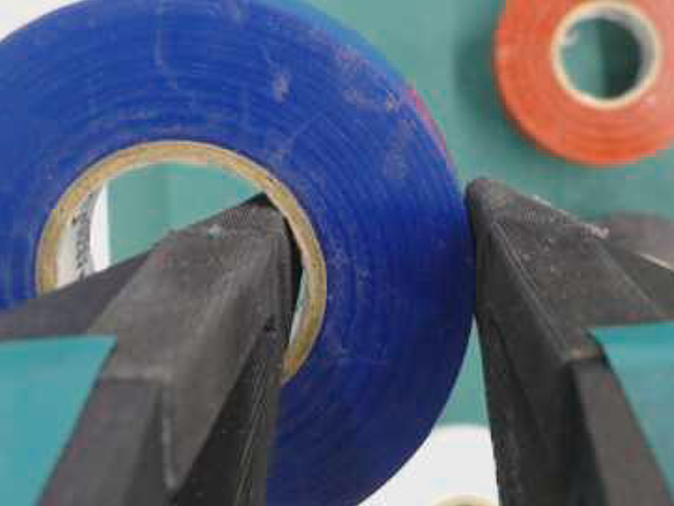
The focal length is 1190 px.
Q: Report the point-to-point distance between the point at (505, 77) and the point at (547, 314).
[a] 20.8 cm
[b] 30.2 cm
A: b
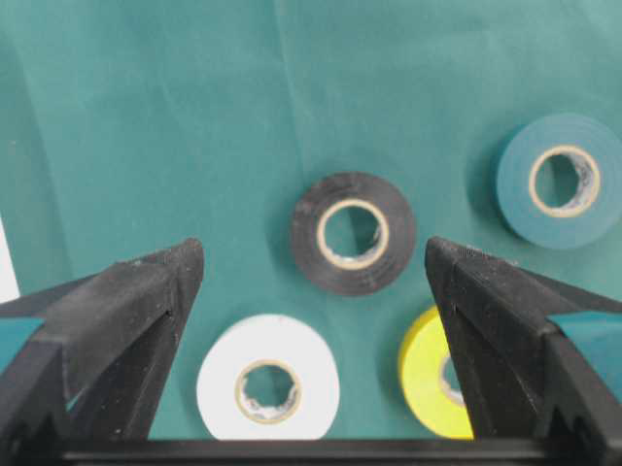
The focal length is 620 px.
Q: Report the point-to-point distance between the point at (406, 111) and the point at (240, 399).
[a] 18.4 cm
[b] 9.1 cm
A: a
